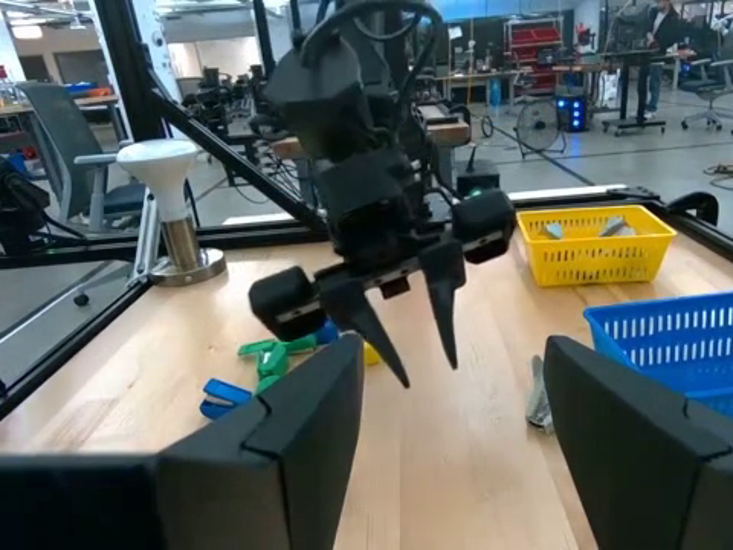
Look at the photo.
[request] Between pixel (122, 394) and pixel (707, 269), which is at greater depth?
[reply] The farther one is pixel (707, 269).
[request] What's the depth to pixel (269, 28)?
[reply] The camera is 1864 millimeters from pixel (269, 28).
[request] Give me the range from the camera to pixel (507, 67).
[reply] 3680 millimeters from the camera.
[request] Is it pixel (92, 107) or pixel (132, 98) that's farther from the camera?
[reply] Pixel (92, 107) is farther.
